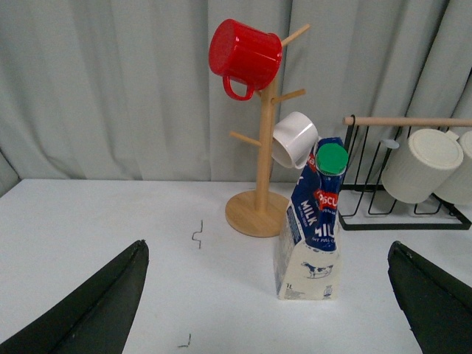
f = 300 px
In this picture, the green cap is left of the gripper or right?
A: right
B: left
A
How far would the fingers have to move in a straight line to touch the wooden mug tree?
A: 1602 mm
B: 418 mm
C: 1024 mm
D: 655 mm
B
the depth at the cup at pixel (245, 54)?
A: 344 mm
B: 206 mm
A
